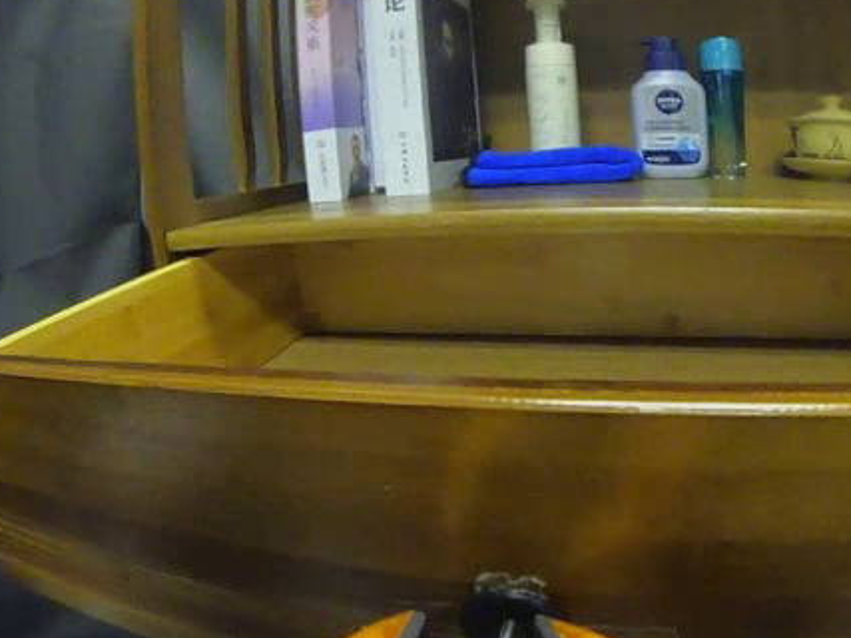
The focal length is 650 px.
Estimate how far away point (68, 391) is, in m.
0.162
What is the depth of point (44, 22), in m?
0.667
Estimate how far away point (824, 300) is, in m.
0.396
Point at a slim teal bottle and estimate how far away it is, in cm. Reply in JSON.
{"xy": [724, 104], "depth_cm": 48.4}
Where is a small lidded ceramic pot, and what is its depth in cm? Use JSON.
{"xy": [832, 136], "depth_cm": 45.7}
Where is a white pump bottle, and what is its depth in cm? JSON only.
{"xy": [555, 76], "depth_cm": 50.3}
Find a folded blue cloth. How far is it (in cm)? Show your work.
Pixel: (555, 160)
Edges: (466, 170), (642, 163)
Size in pixels = sqrt((642 - 466)**2 + (170 - 163)**2) = 176 px
True size ~ 13.6 cm
Distance from the camera = focal length * true size / size in pixels = 650 * 13.6 / 176 = 50.2 cm
